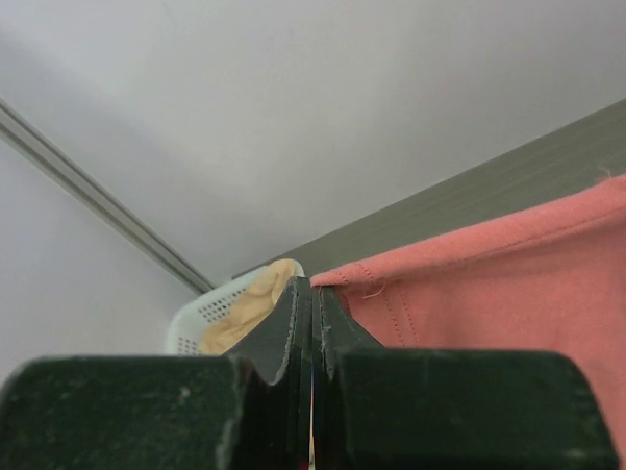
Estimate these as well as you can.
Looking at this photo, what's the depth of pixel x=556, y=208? 14.5 cm
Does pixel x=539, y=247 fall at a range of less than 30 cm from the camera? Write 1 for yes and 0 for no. 1
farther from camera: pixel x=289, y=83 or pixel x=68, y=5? pixel x=289, y=83
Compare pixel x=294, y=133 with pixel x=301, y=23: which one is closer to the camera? pixel x=301, y=23
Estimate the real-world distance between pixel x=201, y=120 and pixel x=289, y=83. 14.1 cm
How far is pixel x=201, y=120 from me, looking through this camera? 61.1 cm
